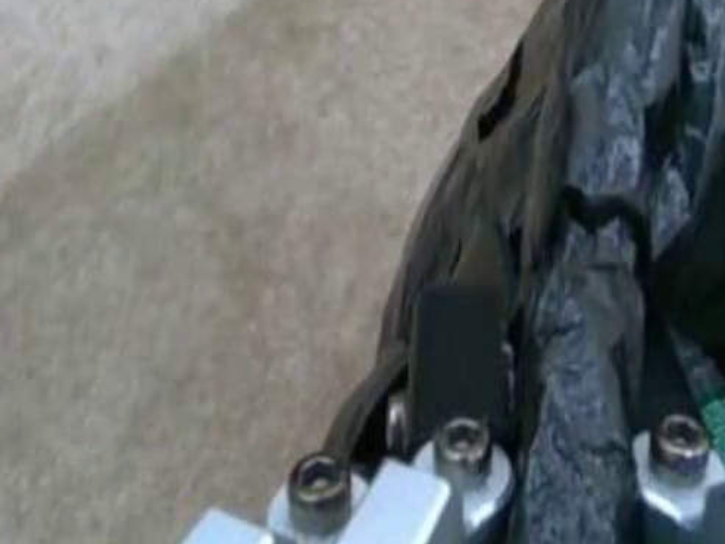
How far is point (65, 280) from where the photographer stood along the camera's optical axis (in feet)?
1.287

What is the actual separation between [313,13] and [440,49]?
9.6 centimetres

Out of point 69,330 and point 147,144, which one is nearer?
point 69,330

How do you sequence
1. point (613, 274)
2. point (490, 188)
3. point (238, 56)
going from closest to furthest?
point (613, 274)
point (490, 188)
point (238, 56)

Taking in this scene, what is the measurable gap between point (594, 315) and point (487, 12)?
0.499m

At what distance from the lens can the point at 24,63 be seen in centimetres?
42.9

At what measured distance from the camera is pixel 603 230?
0.106m

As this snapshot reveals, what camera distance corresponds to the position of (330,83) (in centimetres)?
49.3

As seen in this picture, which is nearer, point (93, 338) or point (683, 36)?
point (683, 36)

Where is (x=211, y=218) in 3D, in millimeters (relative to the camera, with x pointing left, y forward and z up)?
(85, 431, 23)

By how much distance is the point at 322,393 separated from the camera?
0.412m

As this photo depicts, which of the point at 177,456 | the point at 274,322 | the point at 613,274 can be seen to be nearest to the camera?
the point at 613,274

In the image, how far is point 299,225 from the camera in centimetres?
44.6

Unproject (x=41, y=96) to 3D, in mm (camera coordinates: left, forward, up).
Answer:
(176, 426, 73)

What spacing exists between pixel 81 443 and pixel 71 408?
15 mm

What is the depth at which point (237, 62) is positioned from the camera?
0.474 metres

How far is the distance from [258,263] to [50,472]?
133 mm

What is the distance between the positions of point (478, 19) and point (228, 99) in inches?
8.33

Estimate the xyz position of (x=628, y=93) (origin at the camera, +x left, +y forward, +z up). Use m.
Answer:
(-0.043, 0.111, 0.021)

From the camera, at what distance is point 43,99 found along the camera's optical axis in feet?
1.394

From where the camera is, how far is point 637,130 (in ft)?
0.360

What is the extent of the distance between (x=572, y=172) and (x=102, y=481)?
0.310 meters

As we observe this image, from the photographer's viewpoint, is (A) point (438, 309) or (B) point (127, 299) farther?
(B) point (127, 299)
